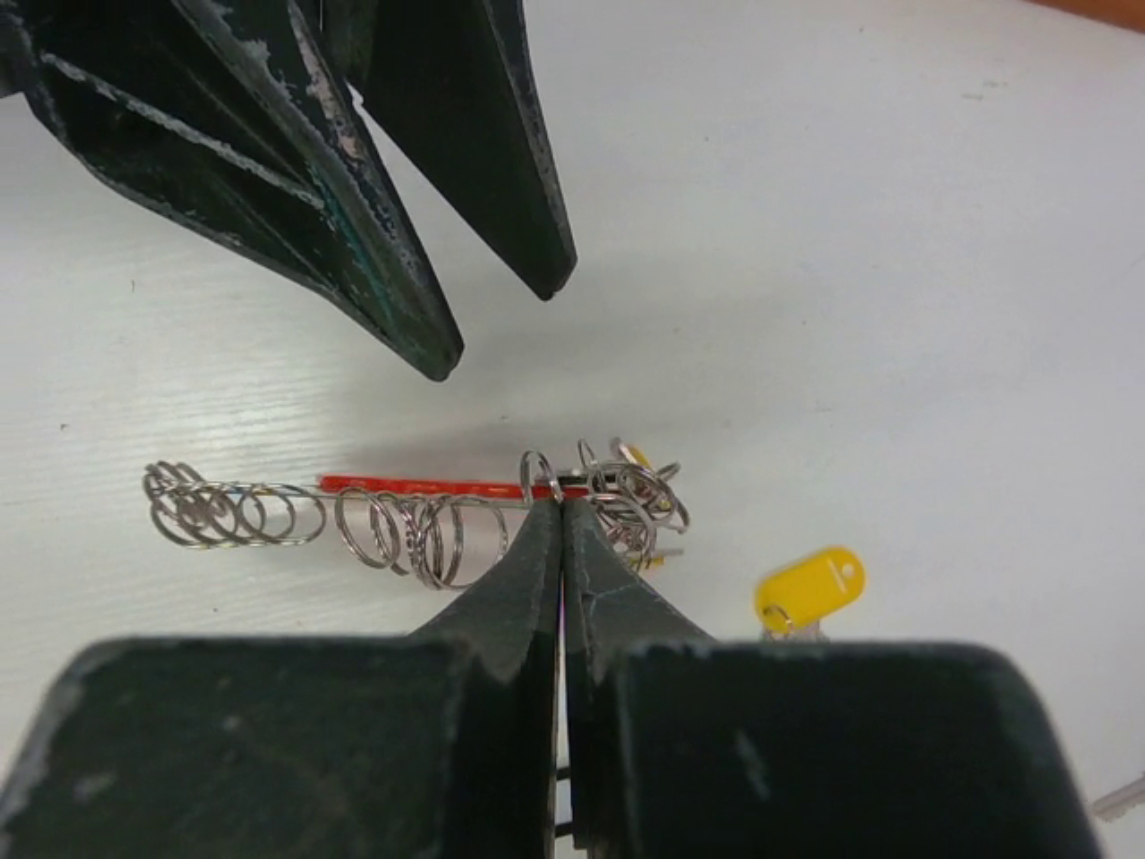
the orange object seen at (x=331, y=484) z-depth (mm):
257
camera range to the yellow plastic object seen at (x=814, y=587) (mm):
273
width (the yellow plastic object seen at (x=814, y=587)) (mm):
22
